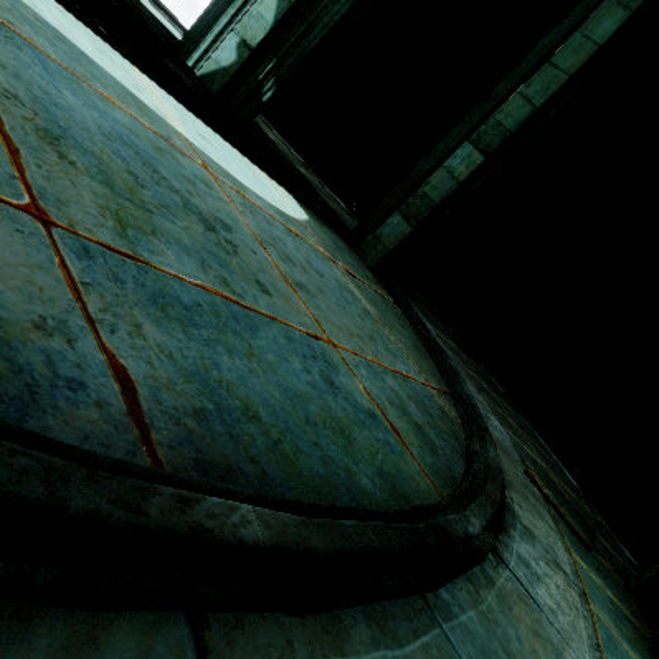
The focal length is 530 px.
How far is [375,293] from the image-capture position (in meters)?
5.77

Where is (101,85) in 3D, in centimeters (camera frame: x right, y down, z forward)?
(-125, -134, 319)

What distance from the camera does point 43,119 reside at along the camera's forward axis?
2.12 metres

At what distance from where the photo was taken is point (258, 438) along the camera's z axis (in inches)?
60.3

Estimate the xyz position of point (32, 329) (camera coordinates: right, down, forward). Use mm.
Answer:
(-621, 5, 1171)

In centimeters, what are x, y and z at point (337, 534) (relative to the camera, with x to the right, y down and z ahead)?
(2, 47, 118)

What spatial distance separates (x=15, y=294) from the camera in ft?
4.00

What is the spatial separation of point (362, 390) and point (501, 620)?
127 centimetres

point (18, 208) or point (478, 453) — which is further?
point (478, 453)

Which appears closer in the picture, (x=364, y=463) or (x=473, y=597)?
(x=473, y=597)

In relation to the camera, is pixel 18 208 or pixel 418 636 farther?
pixel 18 208

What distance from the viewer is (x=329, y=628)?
103cm

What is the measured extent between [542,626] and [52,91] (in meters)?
3.00

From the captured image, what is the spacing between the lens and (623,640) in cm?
275

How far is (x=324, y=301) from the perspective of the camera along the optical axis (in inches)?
139

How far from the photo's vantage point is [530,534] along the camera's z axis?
2.90 m

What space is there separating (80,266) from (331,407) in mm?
1064

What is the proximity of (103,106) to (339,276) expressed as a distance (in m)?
2.30

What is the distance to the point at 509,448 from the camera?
466 centimetres

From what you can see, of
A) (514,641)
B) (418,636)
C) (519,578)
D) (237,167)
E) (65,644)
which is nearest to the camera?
(65,644)

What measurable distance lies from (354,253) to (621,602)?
4.83 metres

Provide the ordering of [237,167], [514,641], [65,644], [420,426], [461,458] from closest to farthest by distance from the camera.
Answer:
1. [65,644]
2. [514,641]
3. [420,426]
4. [461,458]
5. [237,167]

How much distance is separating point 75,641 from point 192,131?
4182mm
